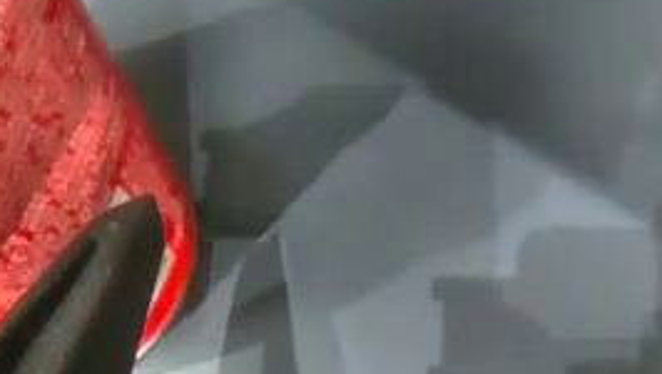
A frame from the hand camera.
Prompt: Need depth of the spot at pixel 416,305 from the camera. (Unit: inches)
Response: The camera is 7.6 in from the spot at pixel 416,305.

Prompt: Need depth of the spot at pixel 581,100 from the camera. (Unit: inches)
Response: The camera is 8.5 in from the spot at pixel 581,100.

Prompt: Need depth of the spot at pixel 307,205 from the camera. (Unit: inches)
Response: The camera is 8.0 in from the spot at pixel 307,205.

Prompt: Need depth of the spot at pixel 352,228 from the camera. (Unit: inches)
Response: The camera is 7.9 in from the spot at pixel 352,228.

